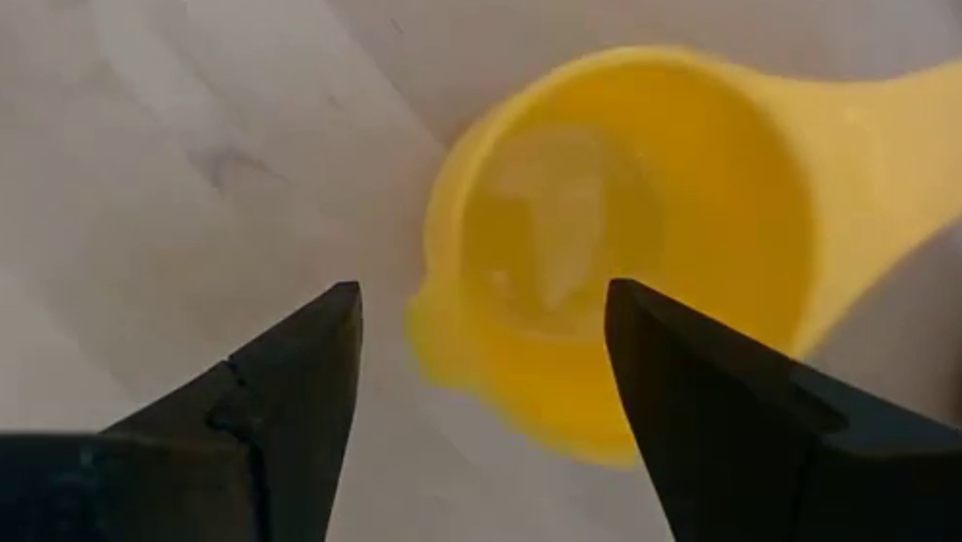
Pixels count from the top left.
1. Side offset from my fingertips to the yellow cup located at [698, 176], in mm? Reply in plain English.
In the left-right direction, the yellow cup is displaced from the claw by 58 millimetres right.
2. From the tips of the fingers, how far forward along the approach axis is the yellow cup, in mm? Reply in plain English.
The forward offset of the yellow cup from the gripper's fingertips along the gripper's pointing direction is 50 millimetres.
